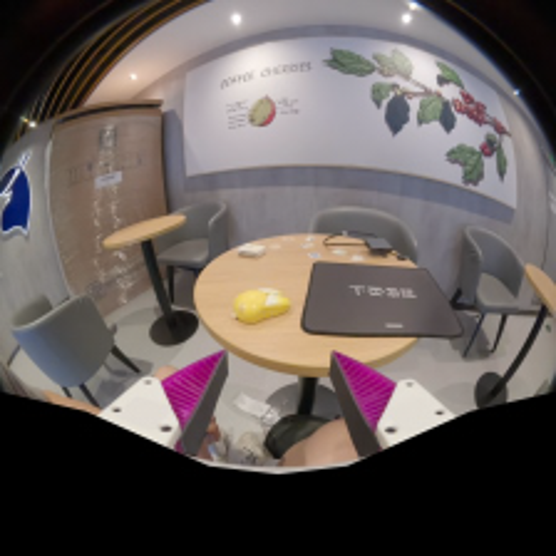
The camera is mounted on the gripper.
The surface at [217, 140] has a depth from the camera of 150.4 centimeters.
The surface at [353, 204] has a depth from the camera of 143.9 centimeters.
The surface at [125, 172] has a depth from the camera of 142.3 centimeters.
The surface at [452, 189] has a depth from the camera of 106.0 centimeters.
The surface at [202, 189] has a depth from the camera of 183.8 centimeters.
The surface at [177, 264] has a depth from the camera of 156.8 centimeters.
